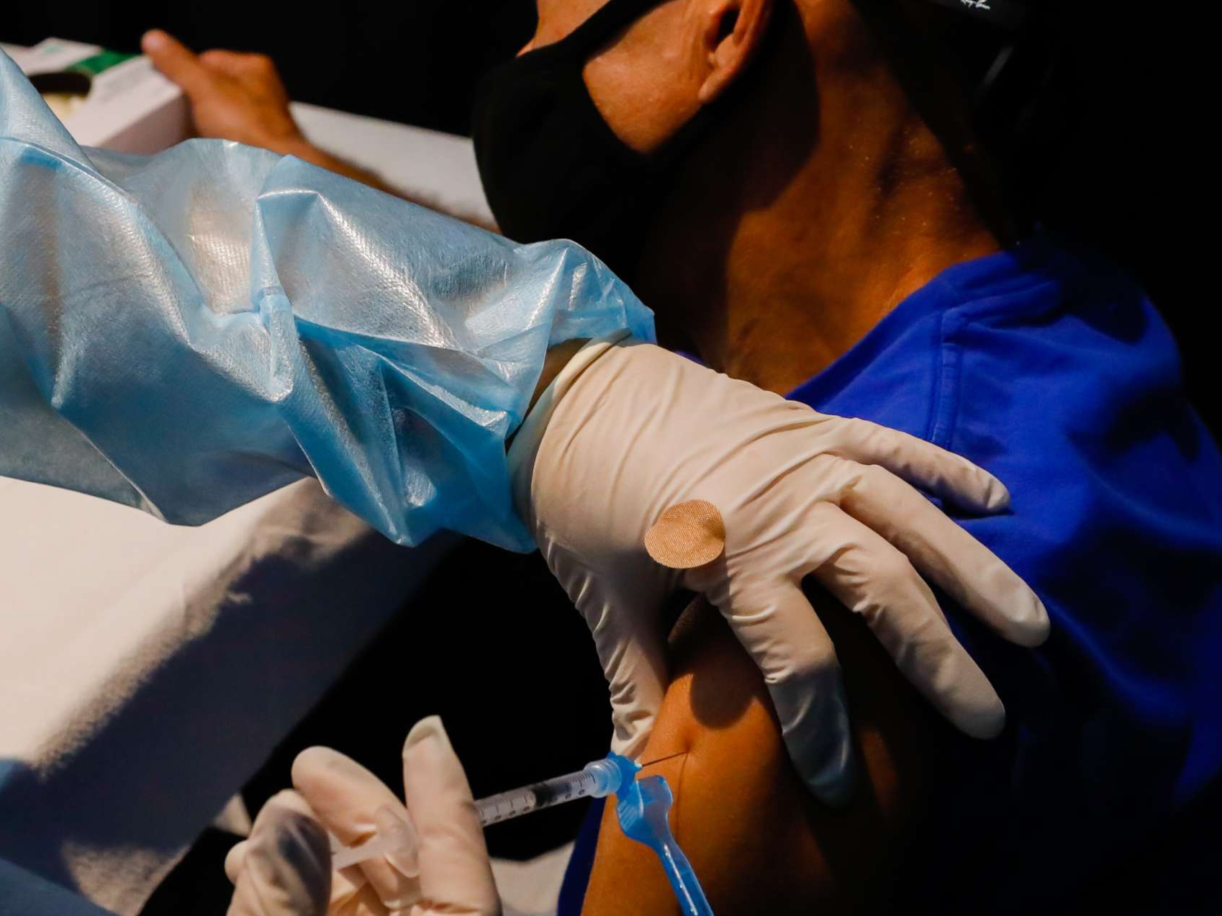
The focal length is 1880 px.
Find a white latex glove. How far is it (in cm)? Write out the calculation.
Location: (765, 533)
Edges: (519, 432), (1041, 641)
Size in pixels = √((1041 − 519)² + (641 − 432)²) = 562 px
Real size ≈ 15.8 cm
Depth = focal length × real size / size in pixels = 1880 × 15.8 / 562 = 52.9 cm
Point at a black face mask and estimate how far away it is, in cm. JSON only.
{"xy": [573, 134], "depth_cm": 65.1}
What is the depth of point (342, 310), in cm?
54.3
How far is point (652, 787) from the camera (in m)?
0.51
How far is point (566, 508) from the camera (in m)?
0.54
